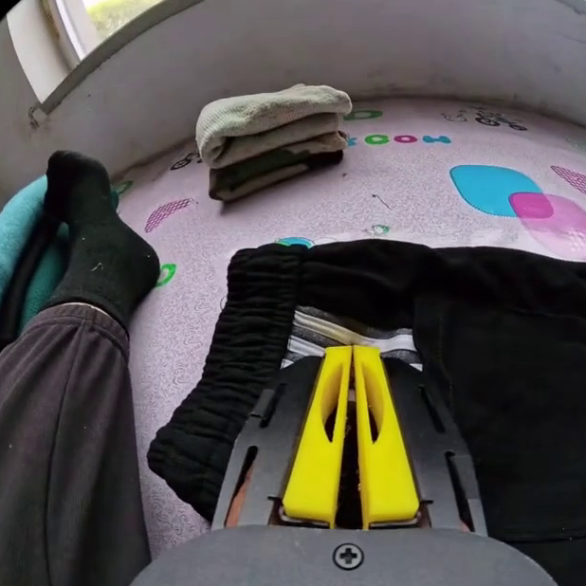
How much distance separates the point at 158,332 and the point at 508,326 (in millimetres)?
403

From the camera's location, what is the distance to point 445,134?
50.9 centimetres

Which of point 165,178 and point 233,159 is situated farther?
point 165,178

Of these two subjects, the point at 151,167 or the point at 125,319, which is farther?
the point at 151,167

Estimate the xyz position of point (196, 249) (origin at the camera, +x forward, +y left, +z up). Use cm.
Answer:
(43.2, 15.7, 7.3)

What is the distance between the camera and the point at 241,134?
1.390 ft

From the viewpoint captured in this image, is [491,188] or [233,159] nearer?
[491,188]

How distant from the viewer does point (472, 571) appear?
0.081ft

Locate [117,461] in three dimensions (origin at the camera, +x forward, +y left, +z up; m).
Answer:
(0.180, 0.164, -0.133)

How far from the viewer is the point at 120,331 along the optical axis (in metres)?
0.271

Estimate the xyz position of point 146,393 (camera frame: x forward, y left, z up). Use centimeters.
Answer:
(28.3, 17.9, -10.8)

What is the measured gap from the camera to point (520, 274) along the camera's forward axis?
0.639 ft

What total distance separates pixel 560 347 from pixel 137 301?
0.530 meters

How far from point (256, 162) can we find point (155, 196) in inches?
15.78

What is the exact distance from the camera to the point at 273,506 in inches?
2.12

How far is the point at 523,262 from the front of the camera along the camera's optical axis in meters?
0.196

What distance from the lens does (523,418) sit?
0.452ft

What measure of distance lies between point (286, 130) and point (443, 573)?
53.6 cm

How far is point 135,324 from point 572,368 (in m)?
0.532

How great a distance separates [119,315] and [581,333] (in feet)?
1.636

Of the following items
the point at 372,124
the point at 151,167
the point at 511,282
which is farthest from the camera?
the point at 151,167

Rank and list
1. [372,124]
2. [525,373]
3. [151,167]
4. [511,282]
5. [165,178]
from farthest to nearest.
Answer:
1. [151,167]
2. [165,178]
3. [372,124]
4. [511,282]
5. [525,373]

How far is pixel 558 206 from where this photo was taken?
0.954 feet
